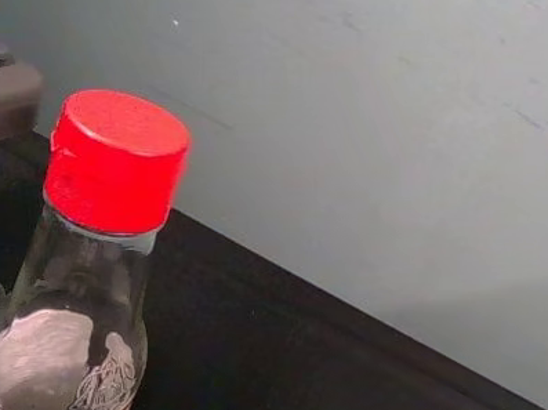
Input: How far does the camera sit from the red cap? Use a full sentence.
Output: The range from the camera to the red cap is 11.9 cm.
Input: How wide does the red cap measure? Use a full sentence.
Output: The breadth of the red cap is about 2.9 cm.
